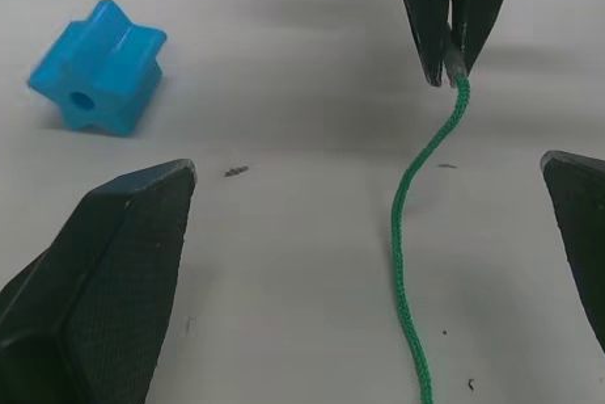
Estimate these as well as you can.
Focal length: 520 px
Operator: Estimate the blue block's real width, not how big it looks in the image.
Robot: roughly 3.0 centimeters
Operator: Depth estimate for the blue block, please.
Robot: roughly 13.8 centimeters
